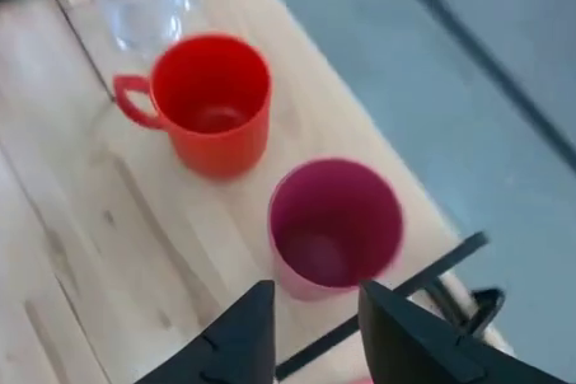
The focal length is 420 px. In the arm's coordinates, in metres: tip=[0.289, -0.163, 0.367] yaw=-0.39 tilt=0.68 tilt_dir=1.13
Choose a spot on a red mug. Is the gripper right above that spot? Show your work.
Red mug: pixel (206, 83)
Going straight down, the gripper lands at: (287, 341)
Offset right in the image ≈ -0.070 m
Offset up in the image ≈ 0.200 m
Image right, in the arm's axes = (cos(yaw), sin(yaw)) = (cos(-0.39), sin(-0.39)) = (0.925, -0.380)
Image up, in the arm's axes = (-sin(yaw), cos(yaw)) = (0.380, 0.925)
Move = offset right * image right + offset up * image up = -0.070 * (0.925, -0.380) + 0.200 * (0.380, 0.925) = (0.011, 0.212) m
New position = tip + move = (0.289, -0.163) + (0.011, 0.212) = (0.300, 0.049) m
Distance to move = sqrt(0.011^2 + 0.212^2) = 0.212 m
Lined up (within 0.02 m)? 0.212 >= 0.02, so no
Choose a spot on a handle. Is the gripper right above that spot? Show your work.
Handle: pixel (130, 83)
Going straight down, the gripper lands at: (287, 341)
Offset right in the image ≈ -0.122 m
Offset up in the image ≈ 0.178 m
Image right, in the arm's axes = (cos(yaw), sin(yaw)) = (cos(-0.39), sin(-0.39)) = (0.925, -0.380)
Image up, in the arm's axes = (-sin(yaw), cos(yaw)) = (0.380, 0.925)
Move = offset right * image right + offset up * image up = -0.122 * (0.925, -0.380) + 0.178 * (0.380, 0.925) = (-0.045, 0.211) m
New position = tip + move = (0.289, -0.163) + (-0.045, 0.211) = (0.244, 0.048) m
Distance to move = sqrt((-0.045)^2 + 0.211^2) = 0.216 m
Lined up (within 0.02 m)? 0.216 >= 0.02, so no
